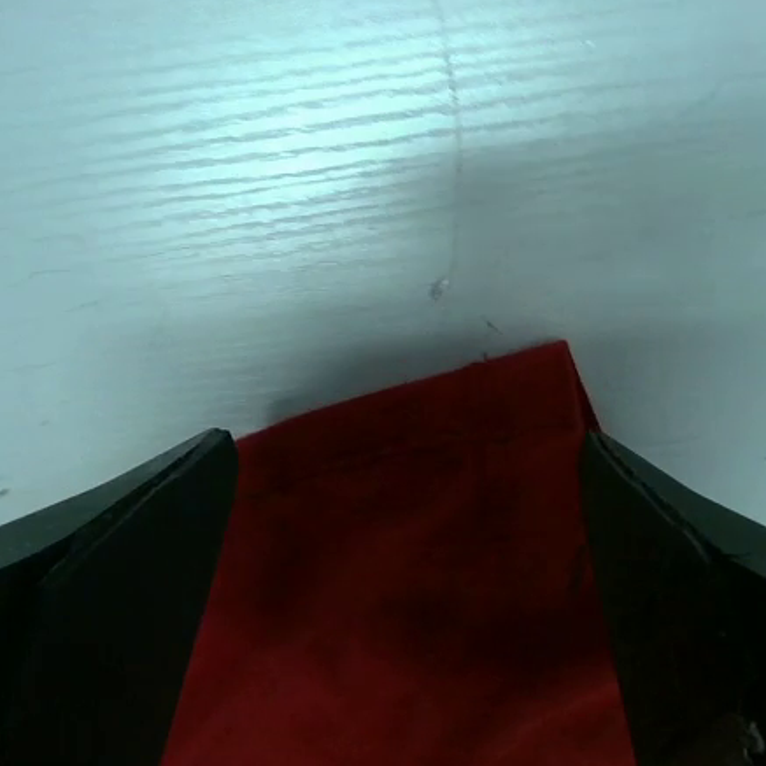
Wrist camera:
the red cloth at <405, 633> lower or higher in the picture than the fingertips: Lower.
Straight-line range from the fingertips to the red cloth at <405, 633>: 60 mm.
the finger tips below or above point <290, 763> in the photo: Above.
